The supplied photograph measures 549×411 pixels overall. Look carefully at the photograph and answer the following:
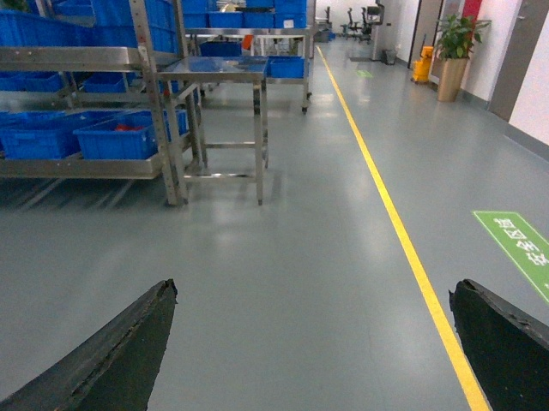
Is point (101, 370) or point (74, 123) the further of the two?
point (74, 123)

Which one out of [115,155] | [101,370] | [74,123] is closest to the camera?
[101,370]

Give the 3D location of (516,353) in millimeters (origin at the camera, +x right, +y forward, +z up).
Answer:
(53, 77, -32)

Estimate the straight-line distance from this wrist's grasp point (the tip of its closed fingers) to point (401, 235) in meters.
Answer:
1.88

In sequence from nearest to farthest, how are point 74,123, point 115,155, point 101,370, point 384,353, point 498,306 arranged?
point 101,370, point 498,306, point 384,353, point 115,155, point 74,123

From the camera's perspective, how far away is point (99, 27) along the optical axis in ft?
6.34

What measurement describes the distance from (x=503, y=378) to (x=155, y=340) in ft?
0.28

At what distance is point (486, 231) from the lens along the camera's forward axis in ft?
6.20

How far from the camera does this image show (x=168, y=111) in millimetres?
1854

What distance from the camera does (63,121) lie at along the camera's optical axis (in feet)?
7.29

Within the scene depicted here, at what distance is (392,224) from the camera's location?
1.95 m

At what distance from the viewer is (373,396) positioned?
109.0 centimetres

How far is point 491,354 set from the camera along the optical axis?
8.4 cm

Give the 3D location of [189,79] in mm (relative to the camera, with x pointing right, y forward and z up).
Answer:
(-465, 1750, 683)

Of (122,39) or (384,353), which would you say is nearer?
(384,353)

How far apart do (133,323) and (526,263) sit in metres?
2.00

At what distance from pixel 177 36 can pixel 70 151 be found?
3.223ft

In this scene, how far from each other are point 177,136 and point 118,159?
1.113 ft

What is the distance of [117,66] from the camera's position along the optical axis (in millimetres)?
1581

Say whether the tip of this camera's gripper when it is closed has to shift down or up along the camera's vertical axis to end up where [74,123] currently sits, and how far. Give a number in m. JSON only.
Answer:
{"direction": "up", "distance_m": 0.603}

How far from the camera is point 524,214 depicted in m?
2.05

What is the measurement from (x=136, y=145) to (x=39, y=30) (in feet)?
2.31

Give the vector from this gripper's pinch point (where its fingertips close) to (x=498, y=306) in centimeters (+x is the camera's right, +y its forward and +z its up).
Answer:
(4.7, -1.4, -0.1)

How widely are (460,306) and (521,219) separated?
2332mm

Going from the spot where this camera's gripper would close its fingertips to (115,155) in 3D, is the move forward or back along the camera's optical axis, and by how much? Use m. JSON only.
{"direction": "forward", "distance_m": 1.749}

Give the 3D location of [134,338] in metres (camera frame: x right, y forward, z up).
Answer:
(-0.032, 0.075, -0.027)
